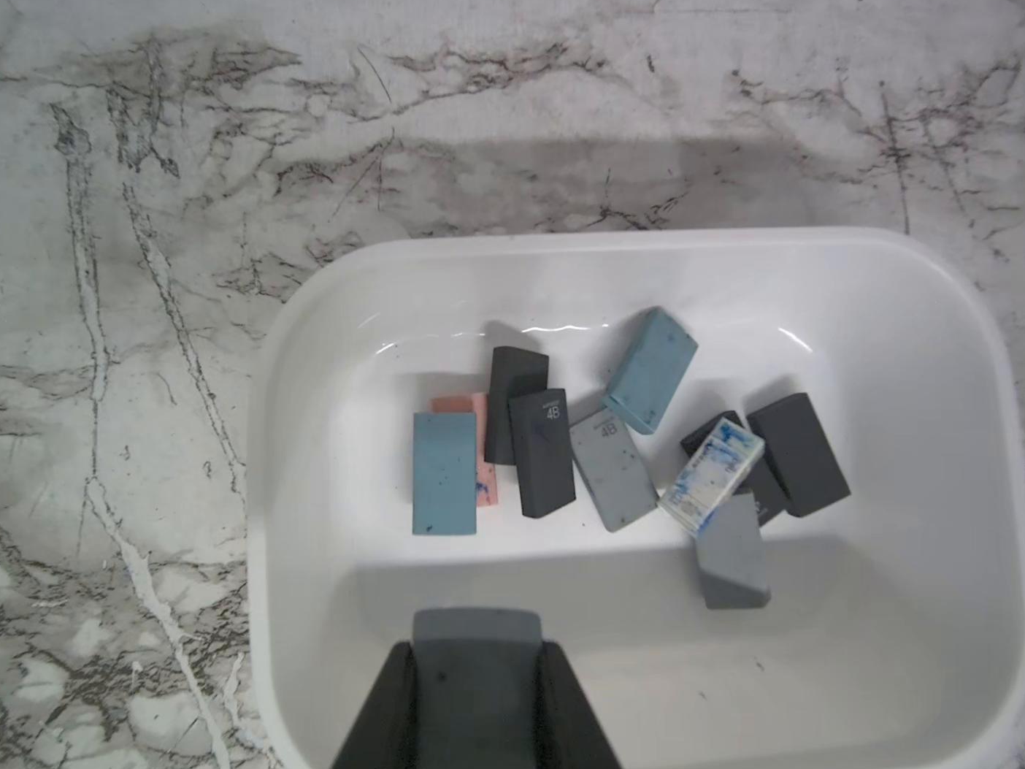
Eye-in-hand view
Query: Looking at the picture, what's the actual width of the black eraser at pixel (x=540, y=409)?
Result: 0.9 inches.
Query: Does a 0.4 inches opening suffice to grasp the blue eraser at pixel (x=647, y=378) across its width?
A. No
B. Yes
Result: A. No
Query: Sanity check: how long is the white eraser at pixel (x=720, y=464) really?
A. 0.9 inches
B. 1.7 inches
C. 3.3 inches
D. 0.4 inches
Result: B. 1.7 inches
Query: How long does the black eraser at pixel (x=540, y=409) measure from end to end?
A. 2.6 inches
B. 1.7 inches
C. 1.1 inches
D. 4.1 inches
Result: B. 1.7 inches
